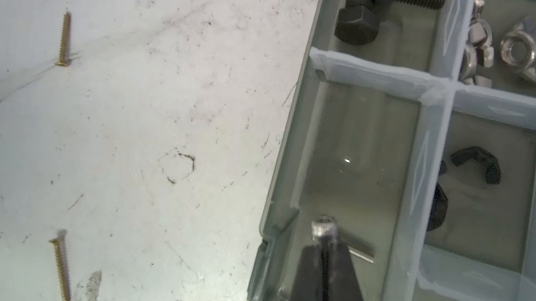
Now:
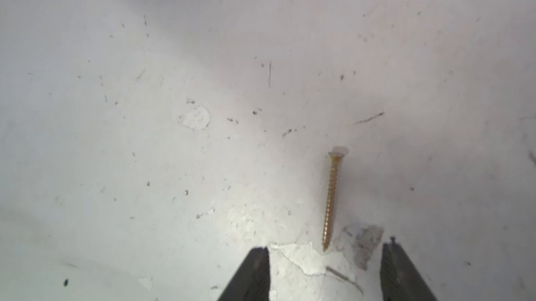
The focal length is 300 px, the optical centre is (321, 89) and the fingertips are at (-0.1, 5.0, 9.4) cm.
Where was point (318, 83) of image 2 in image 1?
[38, 194]
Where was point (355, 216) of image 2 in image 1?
[82, 272]
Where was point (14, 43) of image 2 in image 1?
out of view
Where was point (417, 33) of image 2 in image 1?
[90, 131]
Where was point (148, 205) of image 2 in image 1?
out of view
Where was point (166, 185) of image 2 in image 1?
out of view
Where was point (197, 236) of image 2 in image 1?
out of view
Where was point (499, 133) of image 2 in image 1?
[150, 173]
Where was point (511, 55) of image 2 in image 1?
[145, 122]
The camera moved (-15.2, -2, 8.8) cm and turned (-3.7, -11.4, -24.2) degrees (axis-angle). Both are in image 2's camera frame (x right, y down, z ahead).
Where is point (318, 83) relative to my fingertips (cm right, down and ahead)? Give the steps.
Match in image 1: (38, 194)
Lens distortion: small
With the camera's turn undone = (38, 194) rotated by (3.7, 11.4, 24.2) degrees = (124, 66)
Shift in x = 124 - 318 = -194 px
Pixels from centre = 124 - 321 = -197 px
Depth = (focal length × move right - pixels from centre × move ahead) / shift = (300 × (-15.2) - (-197) × 8.8) / (-194) = (-4560 - (-1733.6)) / (-194) = -2826.4 / (-194) = 14.6 cm
Right of the camera = (x - centre x) × depth / focal length = (318 - 321) × 14.6 / 300 = -0.1 cm
Down from the camera = (y - centre y) × depth / focal length = (83 - 89) × 14.6 / 300 = -0.3 cm
Offset = (right, down, depth) - fingertips = (-0.1, -0.3, 14.6) - (-0.1, 5.0, 9.4) = (0.0, -5.3, 5.2) cm
If I closed now, would that point be between the fingertips? no
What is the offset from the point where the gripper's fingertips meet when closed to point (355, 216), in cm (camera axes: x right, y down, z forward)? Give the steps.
Match in image 1: (82, 272)
Lens distortion: small
With the camera's turn undone = (82, 272) rotated by (3.7, 11.4, 24.2) degrees = (131, 141)
Shift in x = 131 - 355 = -224 px
Pixels from centre = 131 - 321 = -190 px
Depth = (focal length × move right - pixels from centre × move ahead) / shift = (300 × (-15.2) - (-190) × 8.8) / (-224) = (-4560 - (-1672)) / (-224) = -2888 / (-224) = 12.9 cm
Right of the camera ≈ 1.5 cm
Down from the camera ≈ 5.1 cm
Offset = (right, down, depth) - fingertips = (1.5, 5.1, 12.9) - (-0.1, 5.0, 9.4) = (1.6, 0.1, 3.5) cm
If I closed now, would that point be between the fingertips? no
